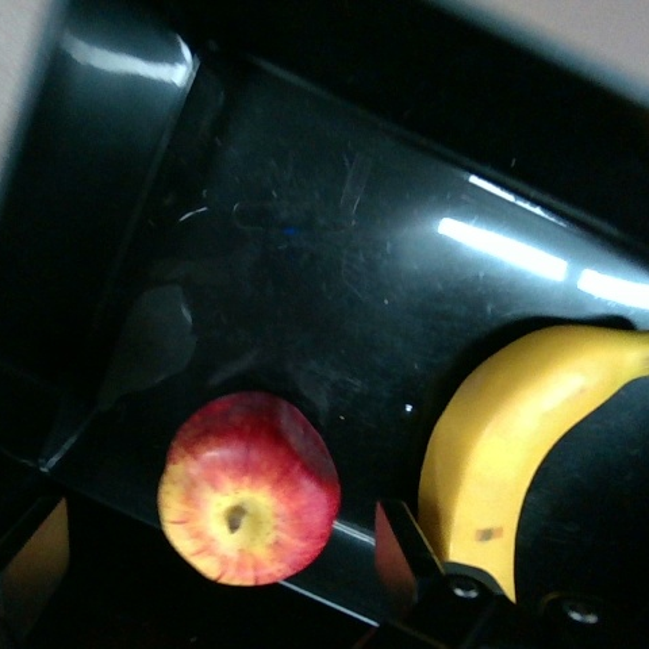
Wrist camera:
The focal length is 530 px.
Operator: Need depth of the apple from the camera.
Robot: 0.184 m
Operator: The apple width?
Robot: 0.069 m
